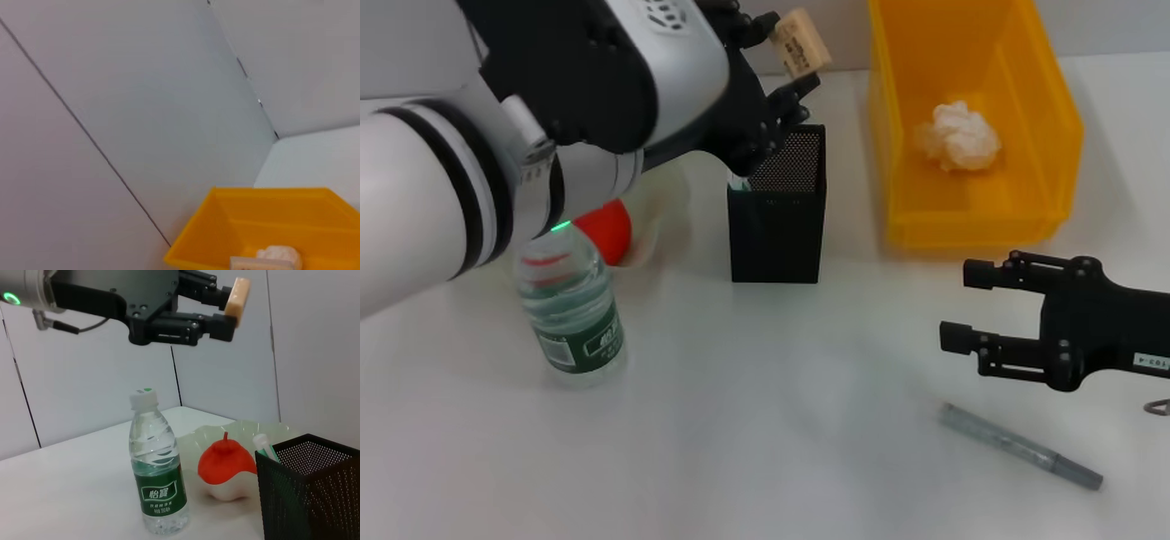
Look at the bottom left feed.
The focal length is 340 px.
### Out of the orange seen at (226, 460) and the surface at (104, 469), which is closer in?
the orange seen at (226, 460)

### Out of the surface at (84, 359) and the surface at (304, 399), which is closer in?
the surface at (304, 399)

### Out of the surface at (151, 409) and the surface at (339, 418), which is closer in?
the surface at (151, 409)

